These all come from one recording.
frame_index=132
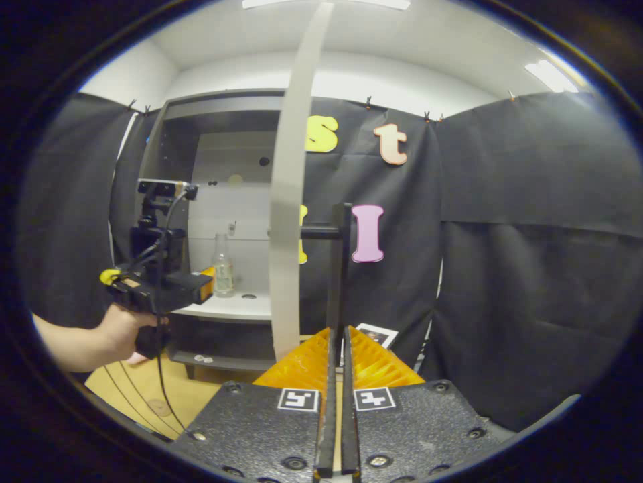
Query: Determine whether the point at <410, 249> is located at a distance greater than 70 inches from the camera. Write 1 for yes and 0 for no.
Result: 0
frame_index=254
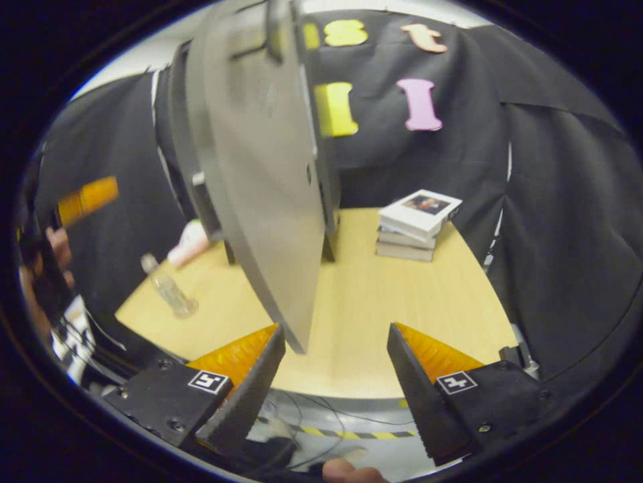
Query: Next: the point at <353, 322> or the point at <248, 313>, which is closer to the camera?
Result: The point at <353, 322>.
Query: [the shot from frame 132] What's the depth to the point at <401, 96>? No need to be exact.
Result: 38 inches.
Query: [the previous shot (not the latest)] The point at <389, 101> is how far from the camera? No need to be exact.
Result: 38 inches.
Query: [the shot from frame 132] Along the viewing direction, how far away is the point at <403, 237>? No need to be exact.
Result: 39 inches.
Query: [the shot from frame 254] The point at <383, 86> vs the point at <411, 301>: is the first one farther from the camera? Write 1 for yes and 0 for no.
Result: 1
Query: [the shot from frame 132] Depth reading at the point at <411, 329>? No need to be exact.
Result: 40 inches.
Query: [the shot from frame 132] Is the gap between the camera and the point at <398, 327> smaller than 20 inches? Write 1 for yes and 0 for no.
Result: 0
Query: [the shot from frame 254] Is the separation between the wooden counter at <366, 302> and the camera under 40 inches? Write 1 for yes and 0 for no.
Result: 1
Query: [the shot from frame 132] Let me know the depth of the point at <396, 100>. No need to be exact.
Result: 38 inches.
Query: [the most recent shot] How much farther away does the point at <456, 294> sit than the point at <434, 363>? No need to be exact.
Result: 13 inches.
